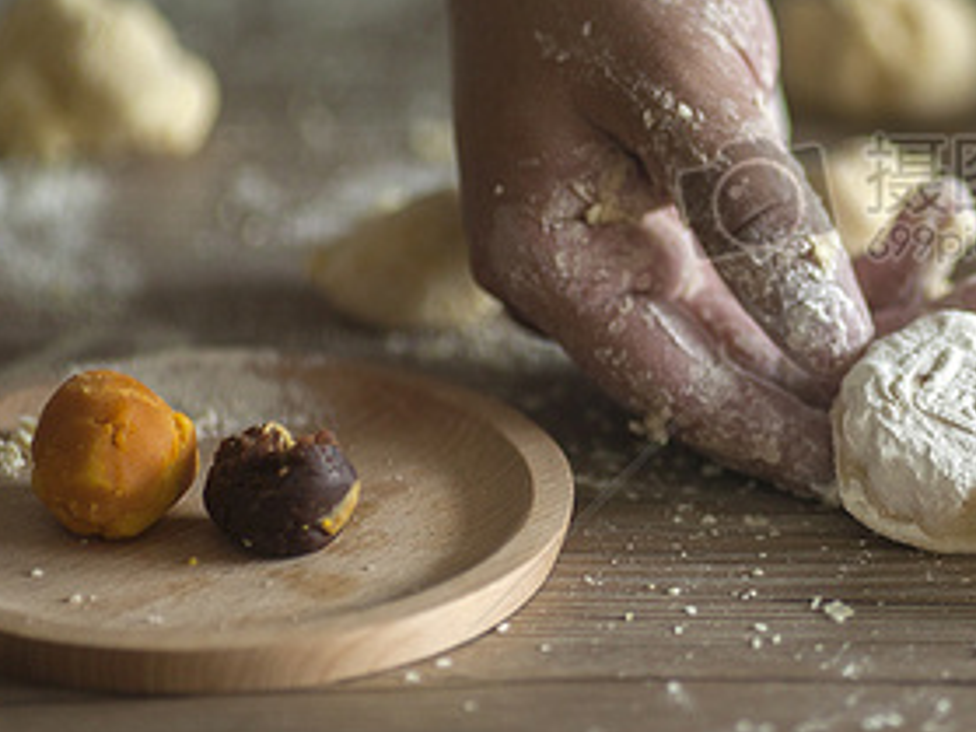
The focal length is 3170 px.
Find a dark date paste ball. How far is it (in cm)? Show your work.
Pixel: (281, 492)
Edge pixels: (208, 485), (355, 495)
Apparent span = sqrt((355 - 208)^2 + (495 - 485)^2) = 147 px
Physical span: about 3.0 cm
Depth = focal length * physical span / apparent span = 3170 * 3.0 / 147 = 64.7 cm
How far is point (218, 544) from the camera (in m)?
0.65
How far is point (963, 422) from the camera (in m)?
0.66
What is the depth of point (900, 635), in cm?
63.7
